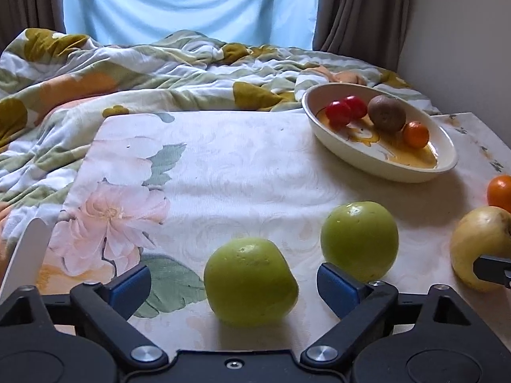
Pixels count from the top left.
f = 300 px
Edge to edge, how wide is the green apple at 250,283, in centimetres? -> 4.4 cm
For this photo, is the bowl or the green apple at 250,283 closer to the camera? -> the green apple
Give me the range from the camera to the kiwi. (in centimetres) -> 30.4 cm
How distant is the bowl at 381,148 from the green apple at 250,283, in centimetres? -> 24.6 cm
